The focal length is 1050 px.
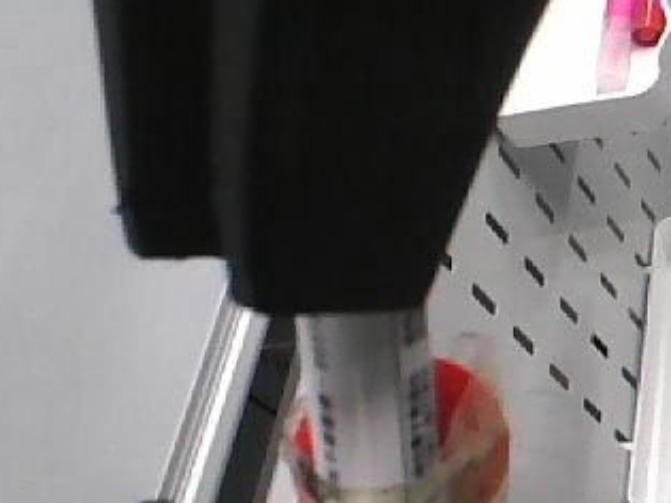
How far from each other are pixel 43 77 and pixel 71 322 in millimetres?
68

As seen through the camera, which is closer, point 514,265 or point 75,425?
point 75,425

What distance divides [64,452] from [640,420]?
41.8 cm

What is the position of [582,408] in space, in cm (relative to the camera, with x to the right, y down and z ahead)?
(13.4, 8.5, 56.1)

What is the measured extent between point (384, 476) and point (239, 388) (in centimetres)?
22.1

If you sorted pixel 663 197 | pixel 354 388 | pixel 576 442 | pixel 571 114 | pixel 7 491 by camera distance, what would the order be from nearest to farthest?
pixel 354 388 < pixel 7 491 < pixel 571 114 < pixel 576 442 < pixel 663 197

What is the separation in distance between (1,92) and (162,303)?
0.076m

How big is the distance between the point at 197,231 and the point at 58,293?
18.6 centimetres

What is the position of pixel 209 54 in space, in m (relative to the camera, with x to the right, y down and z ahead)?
(-0.013, -0.020, 0.107)

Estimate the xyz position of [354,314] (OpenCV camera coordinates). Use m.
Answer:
(0.002, 0.006, 0.100)

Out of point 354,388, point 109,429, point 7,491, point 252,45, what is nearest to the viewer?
point 252,45

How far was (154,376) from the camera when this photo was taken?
312 millimetres

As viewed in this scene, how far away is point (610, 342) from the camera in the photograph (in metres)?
0.603

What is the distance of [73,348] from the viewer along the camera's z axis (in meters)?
0.290

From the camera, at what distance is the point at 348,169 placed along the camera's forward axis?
0.305 feet

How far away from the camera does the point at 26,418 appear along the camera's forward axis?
0.902 ft

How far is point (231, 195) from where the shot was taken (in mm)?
95

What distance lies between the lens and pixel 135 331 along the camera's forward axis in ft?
1.012

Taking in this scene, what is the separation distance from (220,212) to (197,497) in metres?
0.229

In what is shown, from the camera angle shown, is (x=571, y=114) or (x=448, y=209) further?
(x=571, y=114)

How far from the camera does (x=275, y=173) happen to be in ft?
0.301

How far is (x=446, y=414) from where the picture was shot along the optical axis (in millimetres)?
127

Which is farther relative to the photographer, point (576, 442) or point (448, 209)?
point (576, 442)
